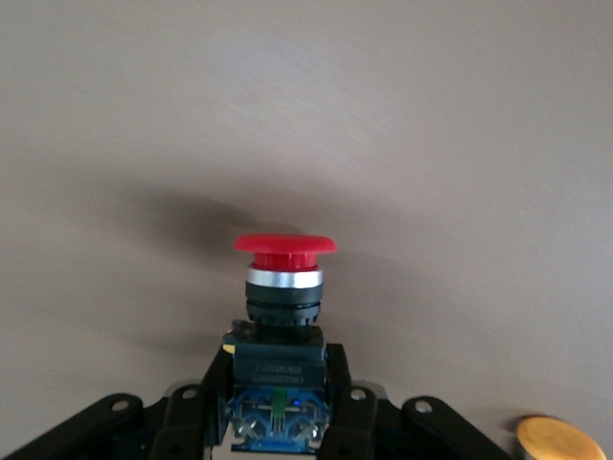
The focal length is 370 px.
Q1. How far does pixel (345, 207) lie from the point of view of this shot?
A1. The camera is 18.0 cm from pixel (345, 207).

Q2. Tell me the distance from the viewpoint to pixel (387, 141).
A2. Roughly 17.5 cm from the viewpoint.

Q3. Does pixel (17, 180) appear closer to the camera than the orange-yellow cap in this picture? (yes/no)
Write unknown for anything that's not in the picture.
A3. Yes.

